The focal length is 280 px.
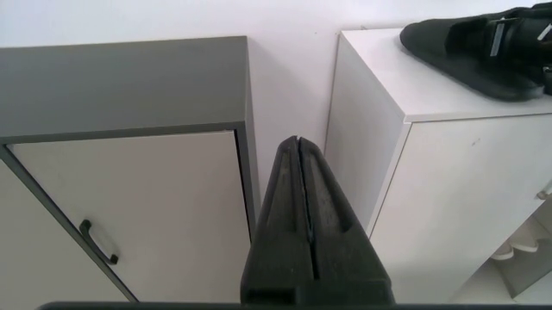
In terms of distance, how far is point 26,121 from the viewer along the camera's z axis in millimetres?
305

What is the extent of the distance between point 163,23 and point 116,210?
0.962 ft

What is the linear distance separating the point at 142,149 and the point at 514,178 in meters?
0.433

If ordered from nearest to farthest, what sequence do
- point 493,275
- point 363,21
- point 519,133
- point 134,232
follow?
point 519,133 → point 134,232 → point 363,21 → point 493,275

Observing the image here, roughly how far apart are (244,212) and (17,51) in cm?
44.6

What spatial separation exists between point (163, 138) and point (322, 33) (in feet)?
1.053

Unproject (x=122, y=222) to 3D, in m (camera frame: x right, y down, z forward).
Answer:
(-0.194, 0.080, 0.352)

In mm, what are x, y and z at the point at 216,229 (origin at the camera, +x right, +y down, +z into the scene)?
(-79, 95, 377)

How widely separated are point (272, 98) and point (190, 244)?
0.297 metres

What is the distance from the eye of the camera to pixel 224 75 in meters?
0.375

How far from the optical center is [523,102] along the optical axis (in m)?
0.286

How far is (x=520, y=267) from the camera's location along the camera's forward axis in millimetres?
649

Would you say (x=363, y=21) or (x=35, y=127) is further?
(x=363, y=21)

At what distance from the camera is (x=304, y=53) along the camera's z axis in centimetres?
48.0

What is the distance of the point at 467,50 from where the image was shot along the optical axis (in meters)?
0.335

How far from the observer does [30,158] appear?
0.278 metres

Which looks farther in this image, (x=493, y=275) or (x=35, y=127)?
(x=493, y=275)

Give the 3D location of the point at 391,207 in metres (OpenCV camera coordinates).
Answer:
(0.150, 0.063, 0.366)

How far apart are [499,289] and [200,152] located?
0.821m

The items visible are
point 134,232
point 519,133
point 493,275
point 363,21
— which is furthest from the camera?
point 493,275

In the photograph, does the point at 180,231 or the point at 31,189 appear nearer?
the point at 31,189

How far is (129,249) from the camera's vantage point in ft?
1.288

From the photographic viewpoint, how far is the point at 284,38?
462mm
